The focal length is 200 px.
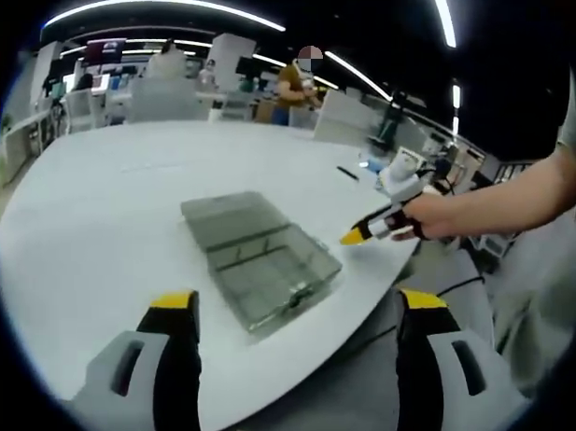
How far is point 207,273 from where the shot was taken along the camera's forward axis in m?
0.262

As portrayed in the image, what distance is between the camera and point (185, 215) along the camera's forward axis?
29.1 cm

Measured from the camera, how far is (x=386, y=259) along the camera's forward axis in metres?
0.398

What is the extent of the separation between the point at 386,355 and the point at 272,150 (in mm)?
783

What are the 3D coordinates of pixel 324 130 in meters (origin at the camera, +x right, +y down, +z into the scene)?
(0.237, -0.562, 1.207)

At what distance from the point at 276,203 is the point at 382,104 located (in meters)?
5.095

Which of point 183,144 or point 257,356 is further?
point 183,144

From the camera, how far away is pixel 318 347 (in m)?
0.212

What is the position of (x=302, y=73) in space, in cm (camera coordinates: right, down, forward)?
(11.6, -119.8, 135.8)

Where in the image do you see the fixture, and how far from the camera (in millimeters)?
[263,262], 309 millimeters

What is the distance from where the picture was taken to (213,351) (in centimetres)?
17.5

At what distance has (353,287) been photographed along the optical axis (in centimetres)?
31.2

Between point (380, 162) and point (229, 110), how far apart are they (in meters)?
2.585

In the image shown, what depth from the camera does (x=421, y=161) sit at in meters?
1.074

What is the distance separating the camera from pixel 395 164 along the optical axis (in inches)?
11.42

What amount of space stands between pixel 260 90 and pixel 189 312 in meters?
4.759

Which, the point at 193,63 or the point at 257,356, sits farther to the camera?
the point at 193,63

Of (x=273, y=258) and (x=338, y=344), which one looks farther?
(x=273, y=258)
